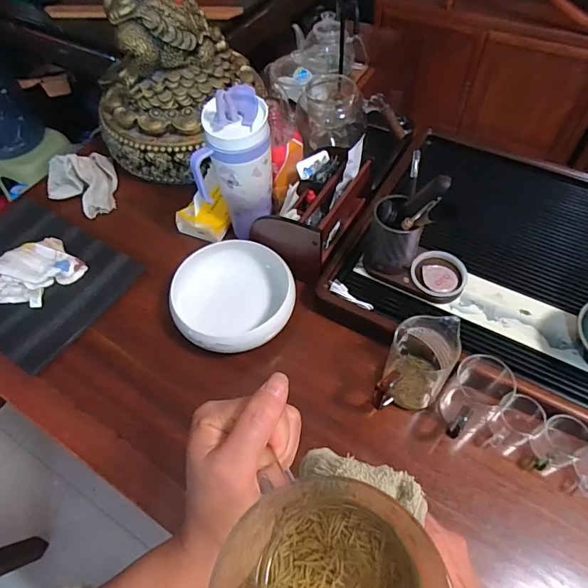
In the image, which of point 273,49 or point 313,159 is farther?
point 273,49

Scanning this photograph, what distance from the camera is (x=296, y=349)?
67.5cm

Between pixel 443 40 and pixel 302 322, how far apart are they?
174.8 cm

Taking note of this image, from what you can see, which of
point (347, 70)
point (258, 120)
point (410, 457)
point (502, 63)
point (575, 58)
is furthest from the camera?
point (502, 63)

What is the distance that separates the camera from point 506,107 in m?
1.921

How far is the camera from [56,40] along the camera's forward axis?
5.833 feet

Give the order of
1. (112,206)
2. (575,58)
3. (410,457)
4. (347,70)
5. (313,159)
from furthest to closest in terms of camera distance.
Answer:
(575,58)
(347,70)
(112,206)
(313,159)
(410,457)

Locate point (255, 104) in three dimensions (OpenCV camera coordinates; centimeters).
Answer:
(-5.9, -28.7, 64.6)

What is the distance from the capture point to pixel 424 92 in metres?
2.052

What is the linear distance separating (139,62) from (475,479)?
0.882 m

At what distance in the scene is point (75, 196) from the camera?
88.6cm

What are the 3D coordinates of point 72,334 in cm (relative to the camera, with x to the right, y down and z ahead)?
(-35.7, 6.6, 68.9)

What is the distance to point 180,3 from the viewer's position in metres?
0.798

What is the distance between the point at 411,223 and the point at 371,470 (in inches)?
15.00

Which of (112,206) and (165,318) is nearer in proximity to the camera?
(165,318)

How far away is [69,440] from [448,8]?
2042 mm

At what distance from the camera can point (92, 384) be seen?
2.121ft

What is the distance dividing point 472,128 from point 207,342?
1.947 meters

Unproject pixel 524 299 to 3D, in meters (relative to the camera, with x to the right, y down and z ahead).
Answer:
(0.360, 0.008, 0.669)

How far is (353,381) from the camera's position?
2.087ft

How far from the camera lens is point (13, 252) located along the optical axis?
76.0cm

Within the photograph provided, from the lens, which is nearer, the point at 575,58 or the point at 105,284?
the point at 105,284

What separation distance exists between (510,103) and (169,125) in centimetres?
168.7
